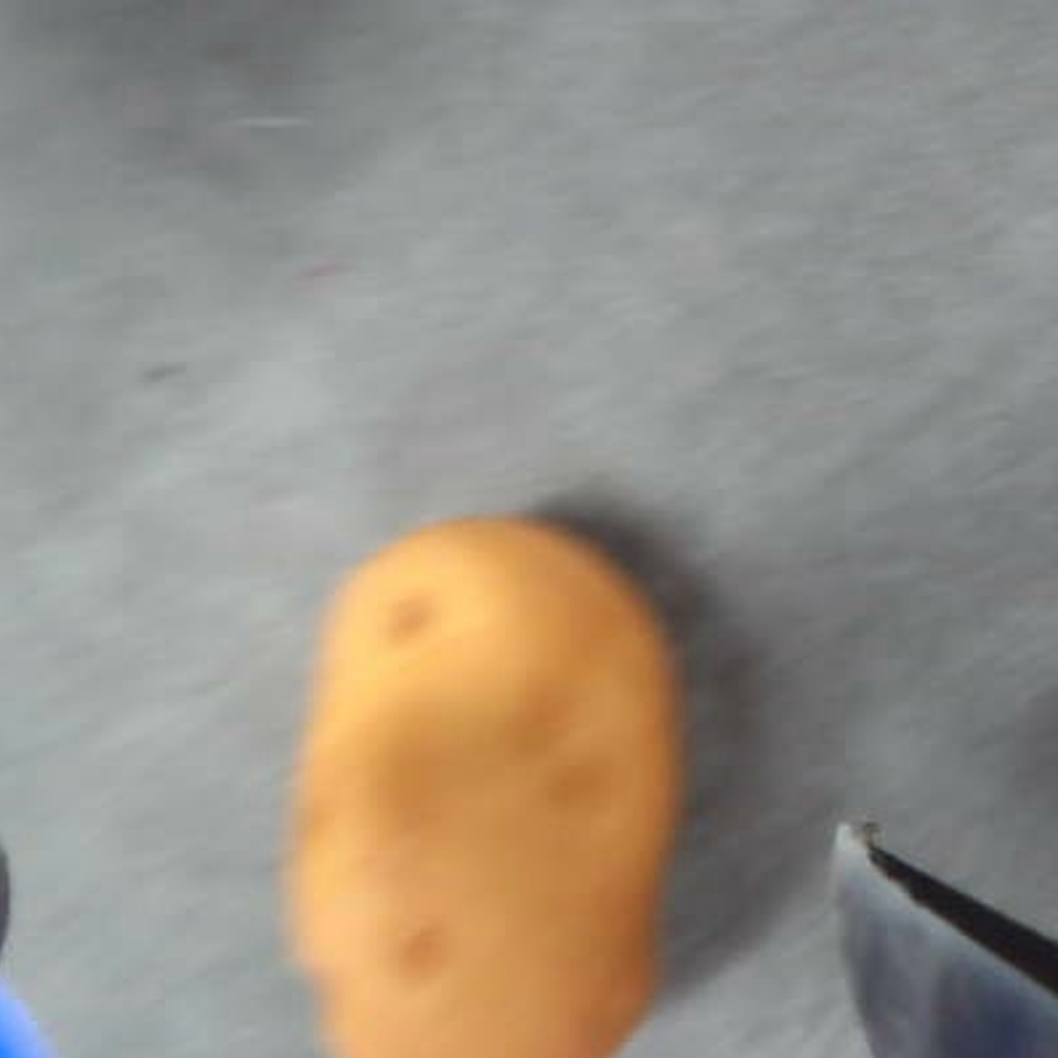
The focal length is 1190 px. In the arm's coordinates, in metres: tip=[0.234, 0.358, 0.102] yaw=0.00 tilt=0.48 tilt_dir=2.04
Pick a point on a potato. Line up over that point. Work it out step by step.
Potato: at (487, 785)
Going straight down, the gripper lands at: (495, 832)
Offset right in the image ≈ -0.001 m
Offset up in the image ≈ 0.006 m
Image right, in the arm's axes = (cos(yaw), sin(yaw)) = (cos(0.00), sin(0.00)) = (1.000, 0.000)
Image up, in the arm's axes = (-sin(yaw), cos(yaw)) = (0.000, 1.000)
Move = offset right * image right + offset up * image up = -0.001 * (1.000, 0.000) + 0.006 * (0.000, 1.000) = (-0.001, 0.006) m
New position = tip + move = (0.234, 0.358) + (-0.001, 0.006) = (0.233, 0.364) m
Distance to move = sqrt((-0.001)^2 + 0.006^2) = 0.006 m
Lined up before moving (within 0.02 m)? 0.006 < 0.02, so yes
